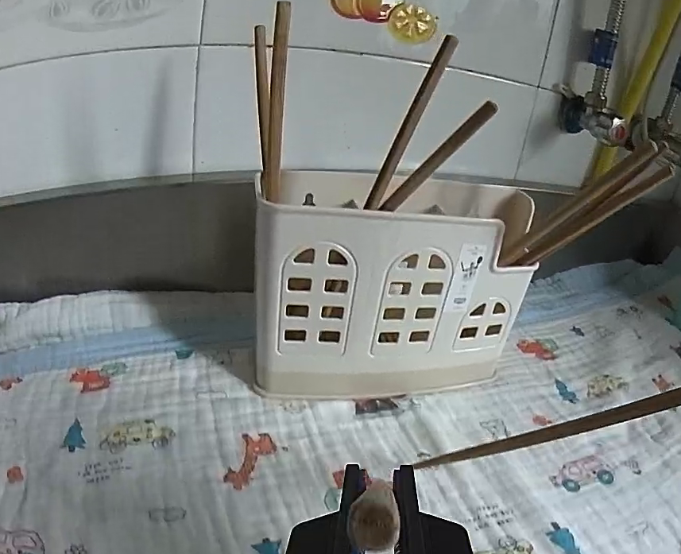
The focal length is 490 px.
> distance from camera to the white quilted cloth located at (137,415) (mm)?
about 298 millimetres
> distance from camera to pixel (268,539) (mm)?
about 232 millimetres
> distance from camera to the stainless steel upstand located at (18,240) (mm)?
about 333 millimetres
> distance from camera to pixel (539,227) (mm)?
about 309 millimetres
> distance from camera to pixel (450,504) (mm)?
about 263 millimetres
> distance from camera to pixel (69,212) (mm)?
about 341 millimetres
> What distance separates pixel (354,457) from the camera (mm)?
about 291 millimetres
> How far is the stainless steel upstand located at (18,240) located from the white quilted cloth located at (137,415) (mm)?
about 179 millimetres
